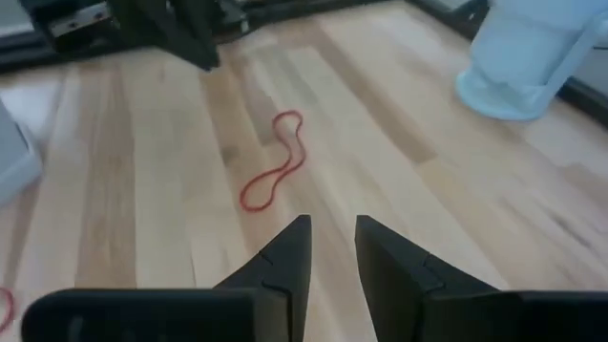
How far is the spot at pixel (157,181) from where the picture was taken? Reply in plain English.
In camera coordinates, the spot at pixel (157,181) has a depth of 30.8 cm.
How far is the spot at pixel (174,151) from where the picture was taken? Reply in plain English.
In camera coordinates, the spot at pixel (174,151) has a depth of 33.5 cm.
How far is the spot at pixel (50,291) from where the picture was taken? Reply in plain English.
In camera coordinates, the spot at pixel (50,291) has a depth of 23.6 cm.
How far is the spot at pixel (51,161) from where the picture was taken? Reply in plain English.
In camera coordinates, the spot at pixel (51,161) has a depth of 33.0 cm.
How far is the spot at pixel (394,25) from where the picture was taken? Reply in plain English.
In camera coordinates, the spot at pixel (394,25) has a depth of 52.1 cm.
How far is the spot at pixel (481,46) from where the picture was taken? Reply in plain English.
In camera coordinates, the spot at pixel (481,46) has a depth of 33.4 cm.
